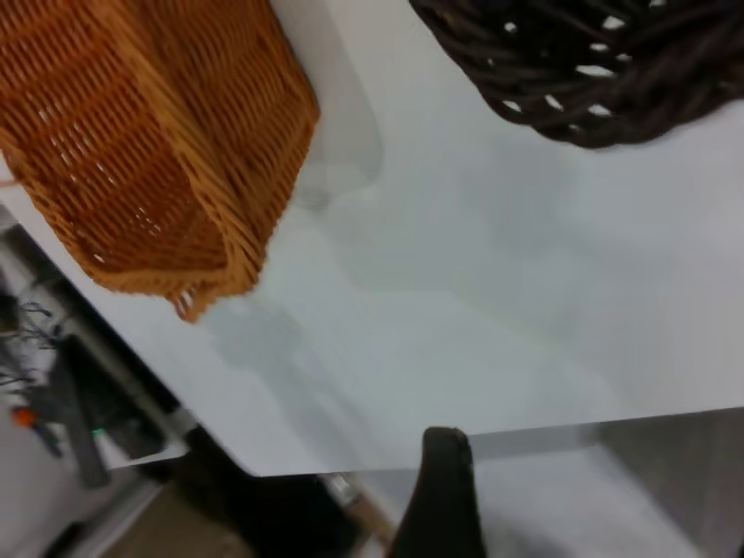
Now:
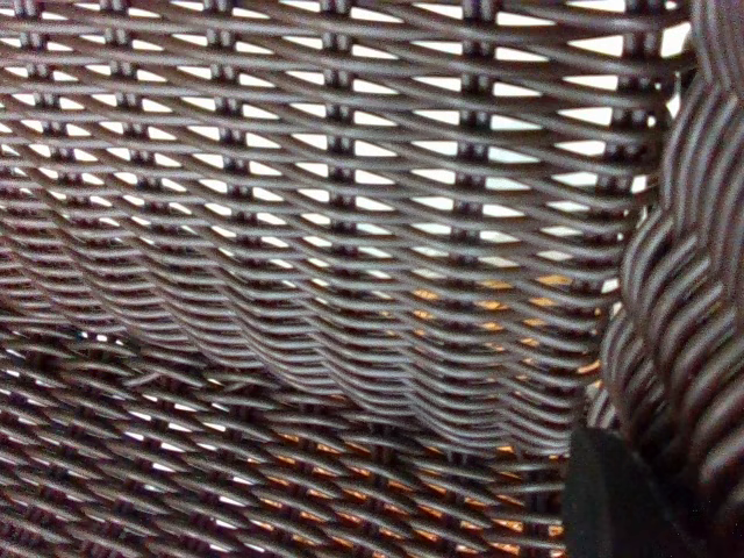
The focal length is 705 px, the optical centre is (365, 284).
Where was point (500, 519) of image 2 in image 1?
out of view
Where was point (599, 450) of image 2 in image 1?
on the gripper
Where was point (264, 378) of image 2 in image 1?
out of view
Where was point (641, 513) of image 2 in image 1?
on the gripper
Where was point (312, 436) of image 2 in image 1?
out of view
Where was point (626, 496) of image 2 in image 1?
on the gripper
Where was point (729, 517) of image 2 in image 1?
on the gripper
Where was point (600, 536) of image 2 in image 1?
on the gripper
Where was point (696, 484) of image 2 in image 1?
on the gripper
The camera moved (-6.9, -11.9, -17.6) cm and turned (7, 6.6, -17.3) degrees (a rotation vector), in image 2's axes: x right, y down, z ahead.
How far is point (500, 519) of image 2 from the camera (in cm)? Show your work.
Match in image 1: out of view, so can't triangulate
Estimated depth ≈ 20.8 cm
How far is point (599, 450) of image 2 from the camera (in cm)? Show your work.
Match in image 1: it moves with the camera, so can't triangulate
Estimated depth ≈ 11.0 cm
